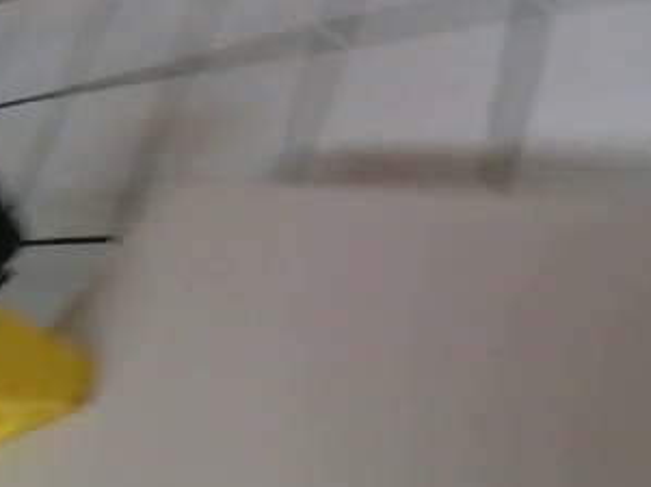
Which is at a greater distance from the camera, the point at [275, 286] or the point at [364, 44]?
I think the point at [364, 44].
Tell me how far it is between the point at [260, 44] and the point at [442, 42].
About 11 cm apart.
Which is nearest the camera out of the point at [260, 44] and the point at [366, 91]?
The point at [366, 91] is closer.
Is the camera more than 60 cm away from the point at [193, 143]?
no
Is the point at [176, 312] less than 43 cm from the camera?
yes
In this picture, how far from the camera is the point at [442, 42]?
It's roughly 36 cm from the lens.
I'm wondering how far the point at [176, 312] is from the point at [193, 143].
Roughly 19 cm.
